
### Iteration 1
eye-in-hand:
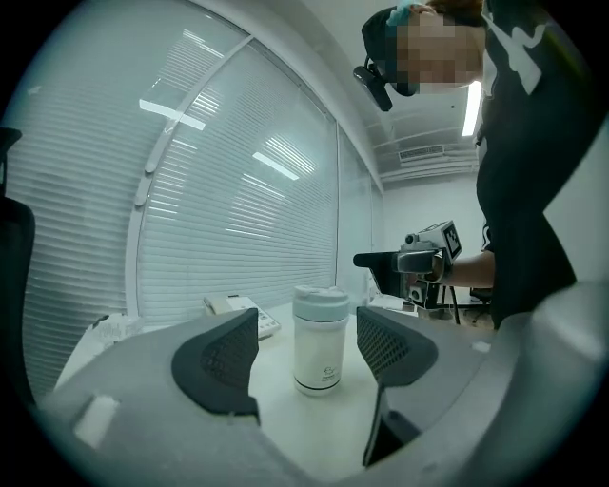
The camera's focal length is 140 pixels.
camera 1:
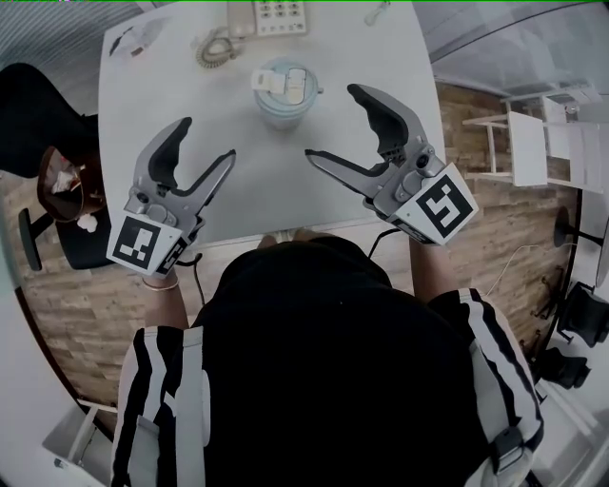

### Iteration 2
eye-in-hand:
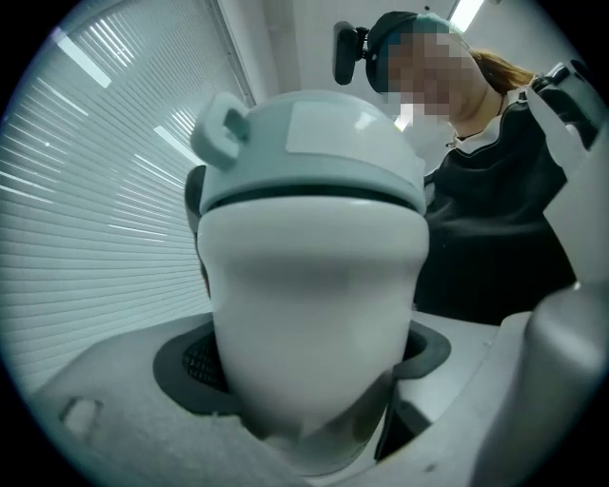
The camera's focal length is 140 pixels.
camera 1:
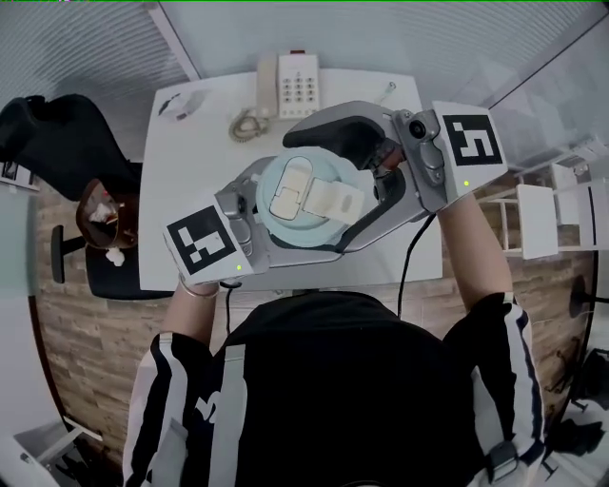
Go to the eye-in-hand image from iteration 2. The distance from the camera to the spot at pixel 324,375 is 5.8 cm.
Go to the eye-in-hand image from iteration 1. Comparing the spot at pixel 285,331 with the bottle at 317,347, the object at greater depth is the spot at pixel 285,331.
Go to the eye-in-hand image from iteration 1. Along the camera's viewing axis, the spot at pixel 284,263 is 69.0 cm out.
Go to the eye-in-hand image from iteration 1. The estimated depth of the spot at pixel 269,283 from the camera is 61.6 cm.
